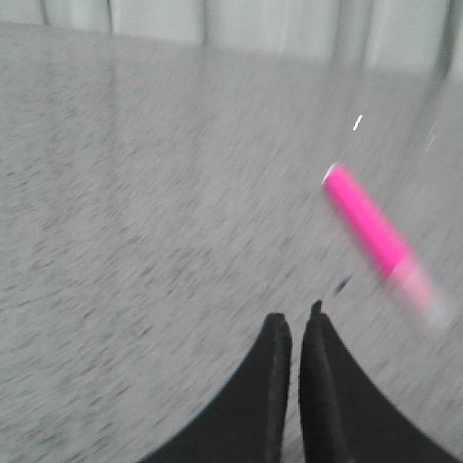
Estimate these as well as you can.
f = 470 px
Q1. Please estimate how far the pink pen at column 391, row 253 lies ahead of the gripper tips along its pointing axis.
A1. about 0.119 m

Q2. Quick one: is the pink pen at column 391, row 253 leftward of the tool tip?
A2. no

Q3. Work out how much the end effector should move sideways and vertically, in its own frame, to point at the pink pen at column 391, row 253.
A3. 0.049 m to the right and 0.032 m down

